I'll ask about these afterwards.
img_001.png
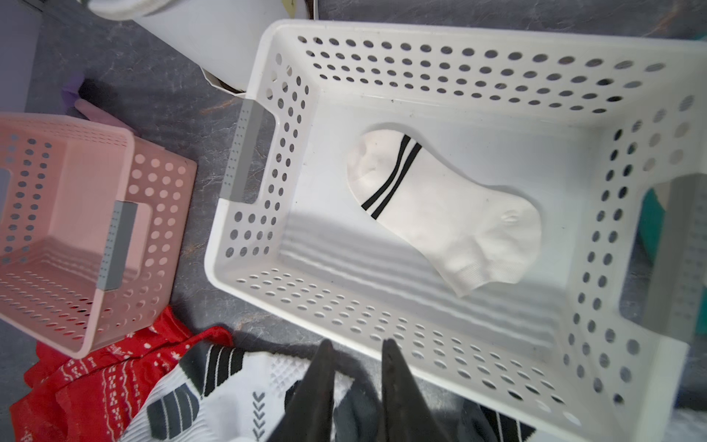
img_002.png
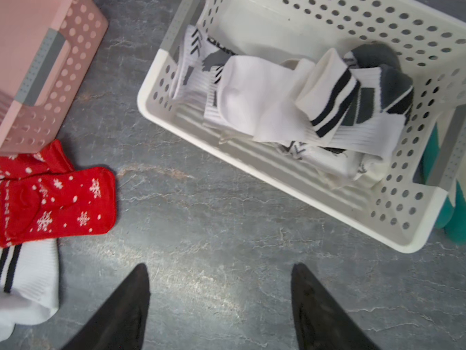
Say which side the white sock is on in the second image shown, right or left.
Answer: left
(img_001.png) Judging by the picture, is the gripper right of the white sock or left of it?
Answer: left
